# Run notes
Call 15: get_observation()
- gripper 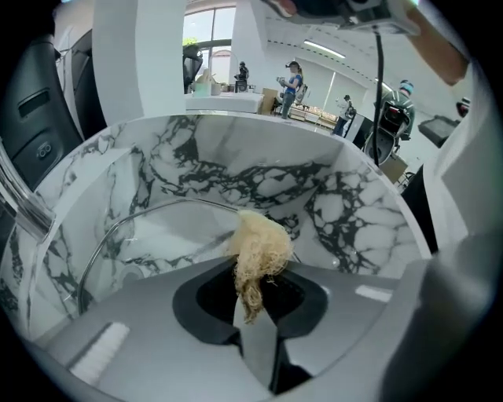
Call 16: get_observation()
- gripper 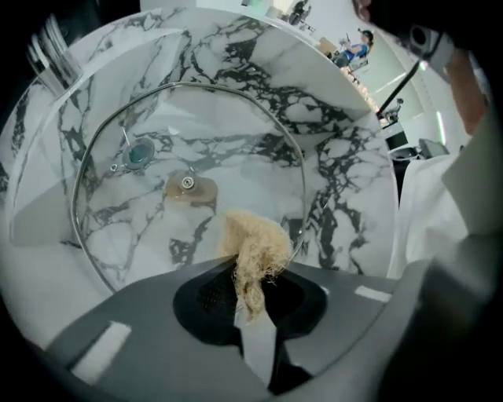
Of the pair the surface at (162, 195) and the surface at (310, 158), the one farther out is the surface at (310, 158).
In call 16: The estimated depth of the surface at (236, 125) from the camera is 21 cm.
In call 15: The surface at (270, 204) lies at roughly 23 cm from the camera.
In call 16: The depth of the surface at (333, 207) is 12 cm.
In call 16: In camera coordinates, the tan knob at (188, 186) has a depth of 14 cm.
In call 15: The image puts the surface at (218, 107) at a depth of 40 cm.
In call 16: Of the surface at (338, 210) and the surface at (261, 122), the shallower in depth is the surface at (338, 210).
